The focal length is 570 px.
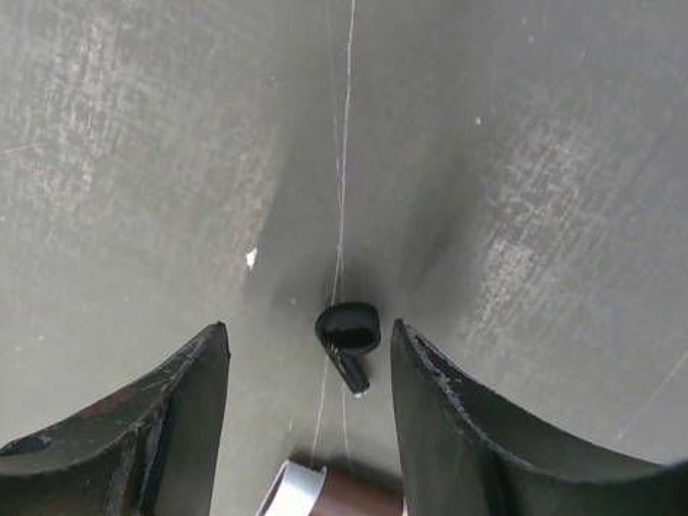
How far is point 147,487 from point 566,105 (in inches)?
4.61

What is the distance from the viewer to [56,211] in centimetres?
15.9

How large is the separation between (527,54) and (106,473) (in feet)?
0.388

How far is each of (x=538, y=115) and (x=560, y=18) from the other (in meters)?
0.021

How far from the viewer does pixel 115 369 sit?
0.180 m

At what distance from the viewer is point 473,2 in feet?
0.413

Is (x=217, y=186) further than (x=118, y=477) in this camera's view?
Yes

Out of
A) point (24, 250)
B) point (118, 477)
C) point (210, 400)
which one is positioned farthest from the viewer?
point (24, 250)

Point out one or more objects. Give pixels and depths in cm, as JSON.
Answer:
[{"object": "table", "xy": [76, 124], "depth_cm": 14.7}]

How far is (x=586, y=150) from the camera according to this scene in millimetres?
137

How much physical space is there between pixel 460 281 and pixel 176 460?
0.091 metres

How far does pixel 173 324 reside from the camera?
0.560 ft

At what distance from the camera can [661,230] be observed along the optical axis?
0.143m

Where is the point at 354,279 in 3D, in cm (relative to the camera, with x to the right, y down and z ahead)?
(0.3, 0.6, 15.8)

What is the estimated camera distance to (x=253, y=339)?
16.9 centimetres

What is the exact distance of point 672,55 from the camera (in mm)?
126

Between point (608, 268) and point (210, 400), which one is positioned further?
point (608, 268)

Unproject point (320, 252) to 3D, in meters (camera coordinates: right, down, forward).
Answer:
(-0.006, -0.002, 0.155)
